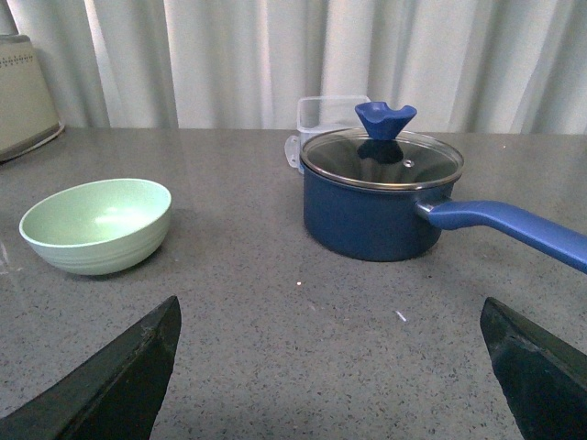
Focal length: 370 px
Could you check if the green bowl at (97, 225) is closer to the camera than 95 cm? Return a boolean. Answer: True
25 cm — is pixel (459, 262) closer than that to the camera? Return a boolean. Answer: False
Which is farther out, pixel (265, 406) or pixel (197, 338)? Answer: pixel (197, 338)
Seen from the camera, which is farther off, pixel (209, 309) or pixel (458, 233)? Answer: pixel (458, 233)
